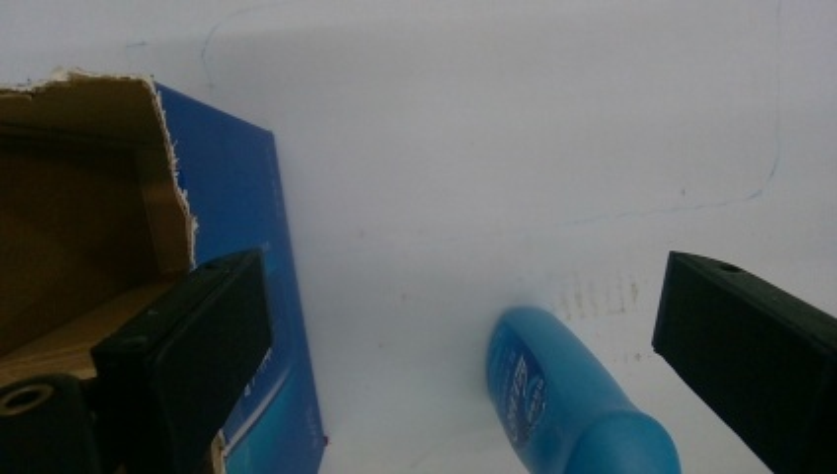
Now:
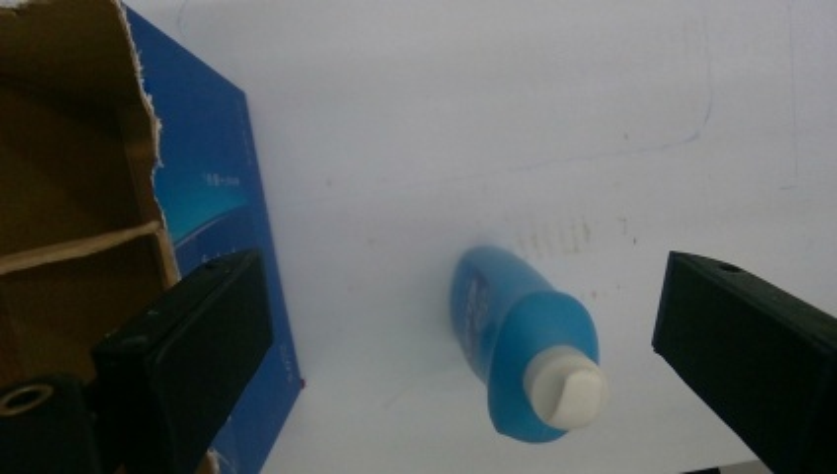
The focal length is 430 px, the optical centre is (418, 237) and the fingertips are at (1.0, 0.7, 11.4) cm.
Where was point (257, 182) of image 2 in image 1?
[285, 233]
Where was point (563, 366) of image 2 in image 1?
out of view
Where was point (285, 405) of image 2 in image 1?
[310, 465]
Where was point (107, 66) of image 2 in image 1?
[128, 123]
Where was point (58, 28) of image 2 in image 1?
[79, 106]
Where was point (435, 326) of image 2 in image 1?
[468, 388]
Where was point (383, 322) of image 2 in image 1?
[414, 381]
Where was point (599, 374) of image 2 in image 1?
out of view
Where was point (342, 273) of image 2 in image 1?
[372, 329]
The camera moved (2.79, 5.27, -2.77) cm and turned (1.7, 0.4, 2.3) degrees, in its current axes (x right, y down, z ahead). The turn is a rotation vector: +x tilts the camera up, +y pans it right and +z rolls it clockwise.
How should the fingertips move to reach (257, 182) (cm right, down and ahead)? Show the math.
Same point in image 1: (285, 233)
Lens distortion: small
With the camera's turn undone = (285, 233) rotated by (-1.7, -0.4, -2.3) degrees = (282, 251)
Shift in y = 251 - 182 = 69 px
Pixels from centre = 251 - 237 = 14 px
Depth = (focal length * move down - pixels from centre * move ahead) / shift = (430 * 5.27 - 14 * (-2.77)) / 69 = (2266.1 - (-38.78)) / 69 = 2304.88 / 69 = 33.4 cm
Right of the camera = (x - centre x) * depth / focal length = (257 - 418) * 33.4 / 430 = -12.5 cm
Down from the camera = (y - centre y) * depth / focal length = (182 - 237) * 33.4 / 430 = -4.3 cm
From the fingertips = (right, down, depth) - fingertips = (-12.5, -4.3, 33.4) - (1.0, 0.7, 11.4) = (-13.5, -5.0, 22.0) cm
If I closed now, would that point be between the fingertips? no
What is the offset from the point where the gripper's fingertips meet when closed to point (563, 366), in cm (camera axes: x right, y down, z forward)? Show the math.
Same point in image 1: out of view, so can't triangulate
Estimated depth ~ 16.7 cm
Right of the camera = (x - centre x) * depth / focal length = (563 - 418) * 16.7 / 430 = 5.6 cm
Down from the camera = (y - centre y) * depth / focal length = (366 - 237) * 16.7 / 430 = 5.0 cm
From the fingertips = (right, down, depth) - fingertips = (5.6, 5.0, 16.7) - (1.0, 0.7, 11.4) = (4.6, 4.3, 5.3) cm
If I closed now, would that point be between the fingertips? no
